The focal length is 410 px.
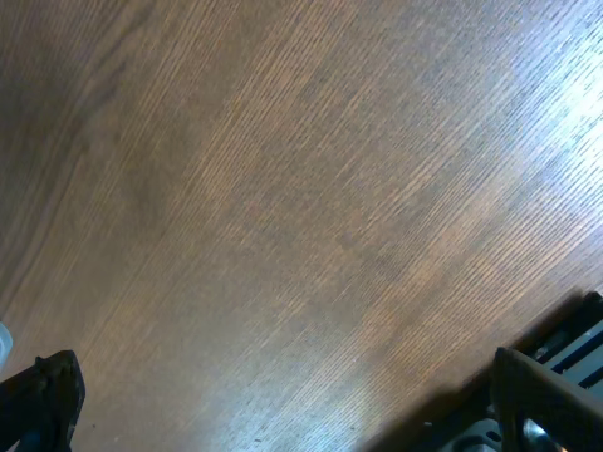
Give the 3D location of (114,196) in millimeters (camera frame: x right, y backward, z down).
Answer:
(-130, -275, -21)

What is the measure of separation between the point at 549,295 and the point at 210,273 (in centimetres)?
22.3

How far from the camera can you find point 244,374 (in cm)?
31.8

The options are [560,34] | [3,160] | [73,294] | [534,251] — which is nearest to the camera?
[560,34]

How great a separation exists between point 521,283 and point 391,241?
0.086 metres

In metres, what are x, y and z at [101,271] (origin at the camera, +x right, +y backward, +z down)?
(-0.152, -0.300, 0.035)

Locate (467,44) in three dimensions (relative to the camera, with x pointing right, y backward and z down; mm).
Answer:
(88, -219, -96)

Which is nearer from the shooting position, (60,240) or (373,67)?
(373,67)

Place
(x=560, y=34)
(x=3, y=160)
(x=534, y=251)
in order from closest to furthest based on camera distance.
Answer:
1. (x=560, y=34)
2. (x=534, y=251)
3. (x=3, y=160)

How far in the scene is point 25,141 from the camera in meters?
0.269

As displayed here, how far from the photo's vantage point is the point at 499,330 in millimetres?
278

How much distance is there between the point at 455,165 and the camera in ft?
0.795

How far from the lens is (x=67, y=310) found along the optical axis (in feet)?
1.042

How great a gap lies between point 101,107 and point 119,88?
0.062ft

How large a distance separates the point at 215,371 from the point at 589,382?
255 mm

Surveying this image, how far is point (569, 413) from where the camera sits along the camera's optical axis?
0.072m

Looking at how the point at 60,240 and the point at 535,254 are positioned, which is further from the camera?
the point at 60,240

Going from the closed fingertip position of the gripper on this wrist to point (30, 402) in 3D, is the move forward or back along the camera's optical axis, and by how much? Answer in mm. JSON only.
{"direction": "back", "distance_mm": 21}

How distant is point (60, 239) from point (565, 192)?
33.7 cm

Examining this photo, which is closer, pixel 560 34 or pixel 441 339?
pixel 560 34

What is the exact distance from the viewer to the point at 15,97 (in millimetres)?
258

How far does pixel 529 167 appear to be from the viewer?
238mm

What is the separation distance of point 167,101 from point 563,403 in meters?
0.243

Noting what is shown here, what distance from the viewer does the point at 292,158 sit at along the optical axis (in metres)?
0.252

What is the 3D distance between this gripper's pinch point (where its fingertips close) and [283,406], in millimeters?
255

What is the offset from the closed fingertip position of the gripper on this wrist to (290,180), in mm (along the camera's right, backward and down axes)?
(-1, -162, -63)

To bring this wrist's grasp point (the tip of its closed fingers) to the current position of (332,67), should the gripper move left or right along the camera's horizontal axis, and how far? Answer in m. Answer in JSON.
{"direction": "right", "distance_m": 0.023}
